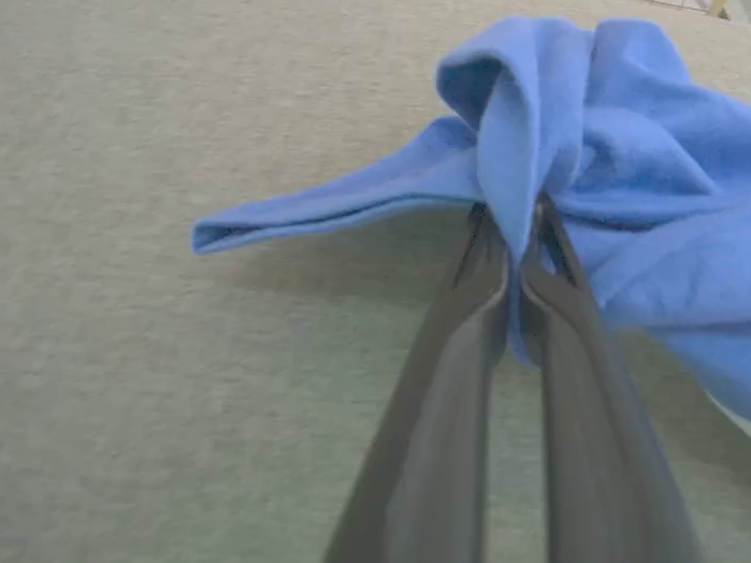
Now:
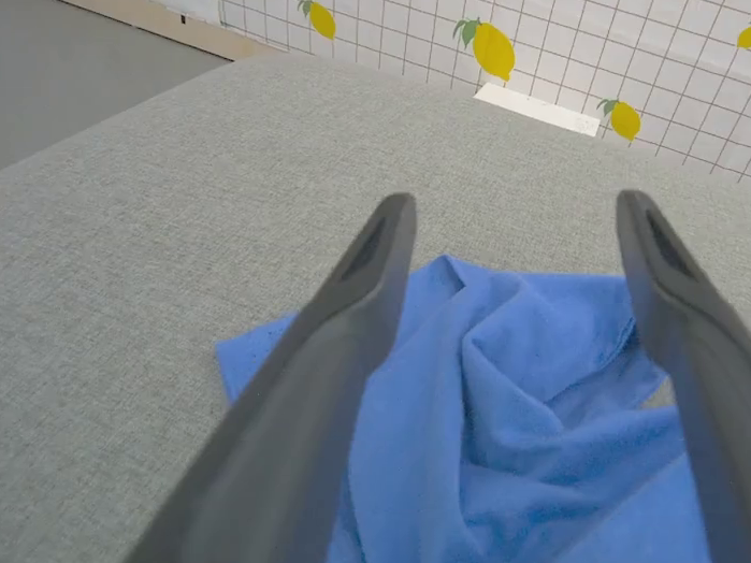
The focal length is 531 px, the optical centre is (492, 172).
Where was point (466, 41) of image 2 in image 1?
out of view
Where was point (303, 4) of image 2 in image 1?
out of view
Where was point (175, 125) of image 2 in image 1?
out of view
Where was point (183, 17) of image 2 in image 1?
out of view
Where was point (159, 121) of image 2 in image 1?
out of view
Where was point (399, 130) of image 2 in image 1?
[25, 11]
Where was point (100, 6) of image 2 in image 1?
out of view
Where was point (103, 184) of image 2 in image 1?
out of view
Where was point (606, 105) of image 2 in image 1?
out of view
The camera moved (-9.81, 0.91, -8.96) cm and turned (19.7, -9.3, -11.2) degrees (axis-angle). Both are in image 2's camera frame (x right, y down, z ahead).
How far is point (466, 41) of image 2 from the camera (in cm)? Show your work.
In image 1: out of view, so can't triangulate
Depth by eye ≈ 95.6 cm
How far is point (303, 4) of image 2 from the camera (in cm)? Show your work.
In image 1: out of view, so can't triangulate
Depth by eye ≈ 101.8 cm
